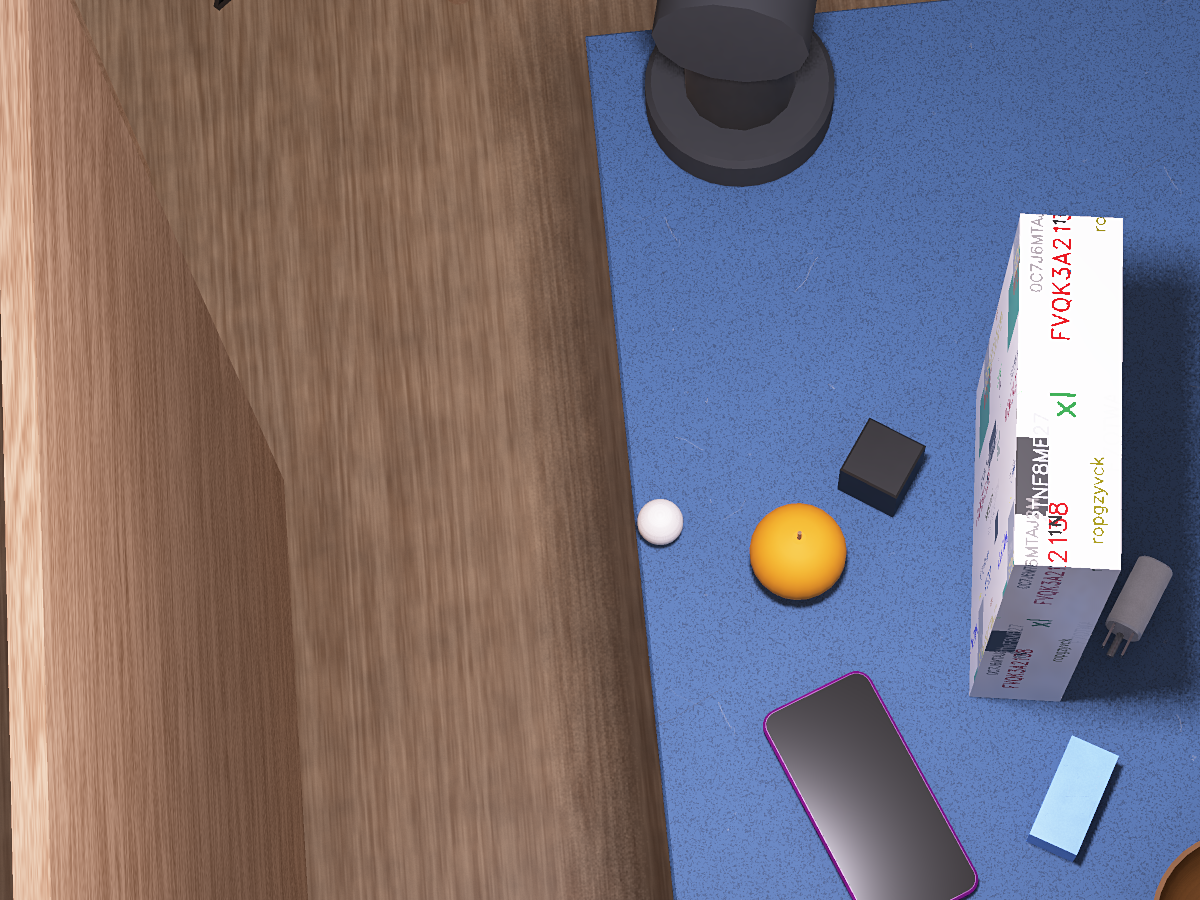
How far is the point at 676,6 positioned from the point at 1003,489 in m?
0.351

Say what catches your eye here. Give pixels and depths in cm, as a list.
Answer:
- cube [881,467]: 173.2 cm
- charger [1137,602]: 170.9 cm

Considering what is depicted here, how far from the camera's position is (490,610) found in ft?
8.668

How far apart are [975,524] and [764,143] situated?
0.288 meters

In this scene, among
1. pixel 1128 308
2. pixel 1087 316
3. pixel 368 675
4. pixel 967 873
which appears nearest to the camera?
pixel 1087 316

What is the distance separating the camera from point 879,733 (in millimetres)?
1707

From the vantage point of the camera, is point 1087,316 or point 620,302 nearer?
point 1087,316

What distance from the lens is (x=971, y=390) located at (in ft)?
5.870

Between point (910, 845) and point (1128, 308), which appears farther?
point (1128, 308)

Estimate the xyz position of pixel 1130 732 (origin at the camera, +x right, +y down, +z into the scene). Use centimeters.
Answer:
(32.6, 17.4, 171.0)

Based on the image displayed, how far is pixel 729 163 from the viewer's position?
71.38 inches

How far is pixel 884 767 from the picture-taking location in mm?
1700

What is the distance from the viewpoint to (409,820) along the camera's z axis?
101.45 inches

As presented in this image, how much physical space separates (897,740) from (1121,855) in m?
0.151

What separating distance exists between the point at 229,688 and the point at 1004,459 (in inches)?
33.35

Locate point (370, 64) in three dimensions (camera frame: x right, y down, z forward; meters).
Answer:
(-0.235, -0.394, 2.843)

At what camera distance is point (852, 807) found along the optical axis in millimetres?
1692

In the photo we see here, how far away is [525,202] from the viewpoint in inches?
109.60
